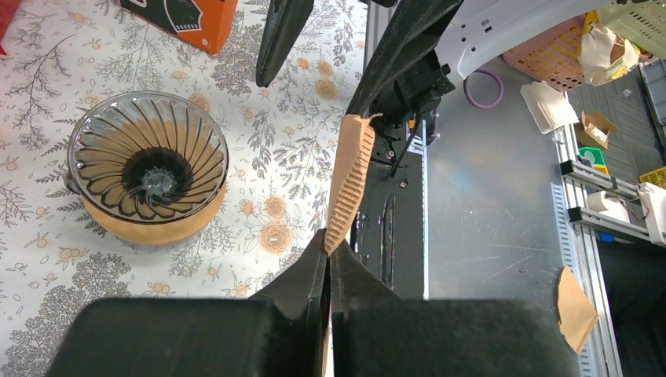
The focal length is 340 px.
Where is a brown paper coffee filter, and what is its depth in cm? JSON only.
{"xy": [349, 177], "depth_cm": 11.8}
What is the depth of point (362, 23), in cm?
63.7
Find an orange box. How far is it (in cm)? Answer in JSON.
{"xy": [184, 20], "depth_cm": 44.1}
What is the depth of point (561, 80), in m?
0.801
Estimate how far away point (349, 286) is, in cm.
8.4
